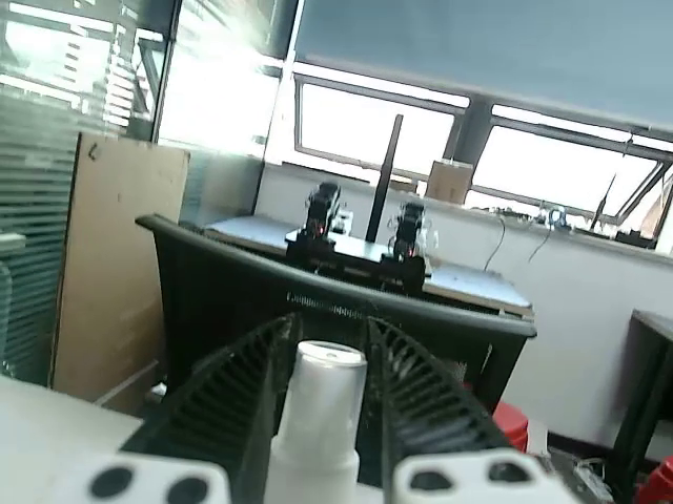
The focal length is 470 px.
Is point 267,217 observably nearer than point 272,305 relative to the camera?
No

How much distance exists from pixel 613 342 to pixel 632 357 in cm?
10.6

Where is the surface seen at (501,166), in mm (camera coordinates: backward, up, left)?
(-2286, 415, -749)

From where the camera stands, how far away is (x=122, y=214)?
123.7cm

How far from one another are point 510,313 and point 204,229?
113.5 centimetres

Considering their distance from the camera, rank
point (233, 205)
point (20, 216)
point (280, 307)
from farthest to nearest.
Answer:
point (233, 205) → point (20, 216) → point (280, 307)

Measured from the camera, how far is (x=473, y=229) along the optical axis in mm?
2102

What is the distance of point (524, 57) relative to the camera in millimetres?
2045

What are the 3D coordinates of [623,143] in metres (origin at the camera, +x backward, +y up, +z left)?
(-2.158, 0.496, -1.258)

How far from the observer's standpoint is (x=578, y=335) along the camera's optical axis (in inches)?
82.48

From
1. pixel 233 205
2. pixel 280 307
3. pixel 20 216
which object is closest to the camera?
pixel 280 307

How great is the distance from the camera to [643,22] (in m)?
1.96

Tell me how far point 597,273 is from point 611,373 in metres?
0.45

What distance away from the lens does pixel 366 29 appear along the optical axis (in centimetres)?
213.2

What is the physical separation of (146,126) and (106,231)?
318 mm

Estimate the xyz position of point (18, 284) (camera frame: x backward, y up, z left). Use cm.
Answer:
(-104.5, -7.0, 72.0)

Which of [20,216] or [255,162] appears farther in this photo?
[255,162]

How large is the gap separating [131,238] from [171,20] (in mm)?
603

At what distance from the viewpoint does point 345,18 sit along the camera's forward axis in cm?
213.7

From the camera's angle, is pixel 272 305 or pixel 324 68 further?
pixel 324 68

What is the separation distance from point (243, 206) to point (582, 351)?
163.9 cm

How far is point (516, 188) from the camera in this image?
229.6 centimetres

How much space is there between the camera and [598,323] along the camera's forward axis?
2081mm
